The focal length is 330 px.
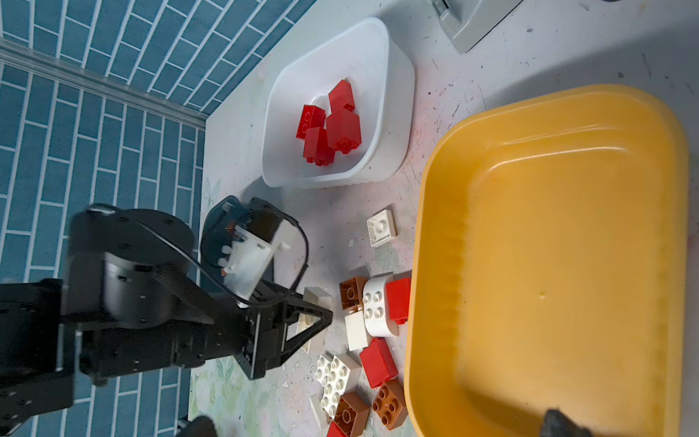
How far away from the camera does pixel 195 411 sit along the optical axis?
733mm

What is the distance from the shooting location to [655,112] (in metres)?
0.169

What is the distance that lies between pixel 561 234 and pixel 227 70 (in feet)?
2.575

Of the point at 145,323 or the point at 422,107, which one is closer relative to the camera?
the point at 145,323

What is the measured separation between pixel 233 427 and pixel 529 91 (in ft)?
2.196

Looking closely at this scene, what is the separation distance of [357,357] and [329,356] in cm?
4.7

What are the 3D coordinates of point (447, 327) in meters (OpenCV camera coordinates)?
(0.089, 0.093, 0.286)

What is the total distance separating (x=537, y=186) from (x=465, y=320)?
0.126 m

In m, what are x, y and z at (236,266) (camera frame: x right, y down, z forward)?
(-0.097, 0.040, 0.291)

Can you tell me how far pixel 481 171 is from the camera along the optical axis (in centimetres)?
29.7

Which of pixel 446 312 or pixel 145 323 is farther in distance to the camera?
pixel 446 312

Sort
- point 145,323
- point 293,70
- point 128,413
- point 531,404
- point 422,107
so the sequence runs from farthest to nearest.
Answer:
point 128,413 → point 293,70 → point 422,107 → point 531,404 → point 145,323

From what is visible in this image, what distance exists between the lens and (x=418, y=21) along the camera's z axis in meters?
0.401

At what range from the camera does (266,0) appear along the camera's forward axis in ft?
2.062

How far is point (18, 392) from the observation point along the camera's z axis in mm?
193

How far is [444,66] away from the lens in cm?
36.2

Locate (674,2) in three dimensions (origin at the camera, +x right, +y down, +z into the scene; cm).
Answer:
(22.4, -13.9, 22.1)

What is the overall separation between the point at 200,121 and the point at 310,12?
501mm

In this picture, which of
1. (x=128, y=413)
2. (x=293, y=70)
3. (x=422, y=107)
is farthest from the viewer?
(x=128, y=413)

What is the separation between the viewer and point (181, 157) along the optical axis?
3.035ft

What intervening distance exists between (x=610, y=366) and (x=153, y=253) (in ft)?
1.007

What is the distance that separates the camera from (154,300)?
21.7cm

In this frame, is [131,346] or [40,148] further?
[40,148]
